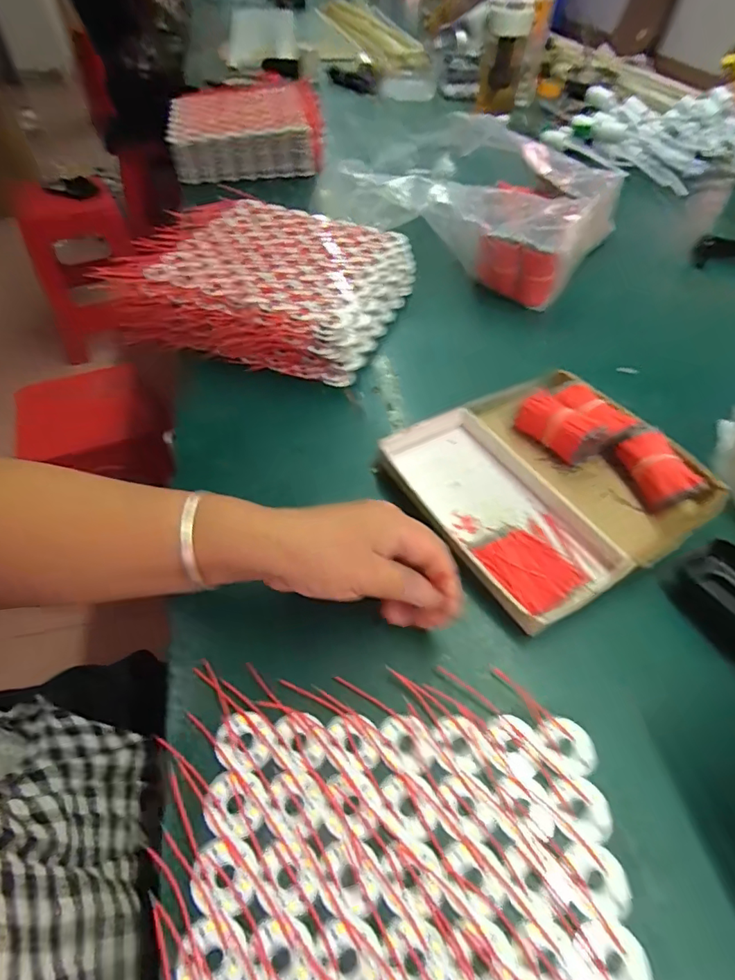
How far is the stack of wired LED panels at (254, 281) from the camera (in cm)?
58.1
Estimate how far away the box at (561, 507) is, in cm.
40.9
